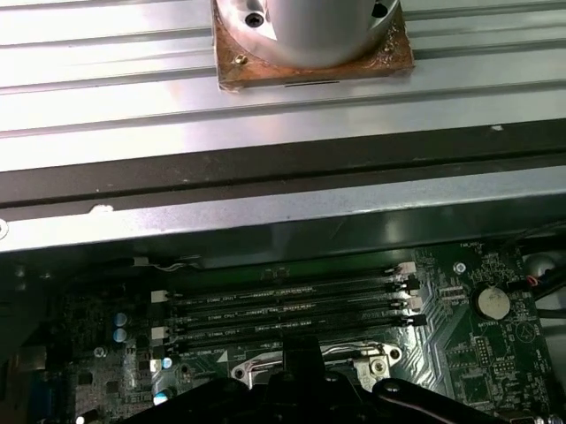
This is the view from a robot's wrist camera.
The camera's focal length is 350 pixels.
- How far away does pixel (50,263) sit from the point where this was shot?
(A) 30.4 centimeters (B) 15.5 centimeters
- (B)
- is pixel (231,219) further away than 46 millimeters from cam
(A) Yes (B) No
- (A)
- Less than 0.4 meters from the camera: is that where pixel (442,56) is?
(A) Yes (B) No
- (A)
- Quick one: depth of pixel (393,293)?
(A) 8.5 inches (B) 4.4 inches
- (A)
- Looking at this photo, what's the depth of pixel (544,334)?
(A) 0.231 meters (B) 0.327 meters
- (A)
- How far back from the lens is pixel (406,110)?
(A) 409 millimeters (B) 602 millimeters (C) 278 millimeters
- (C)
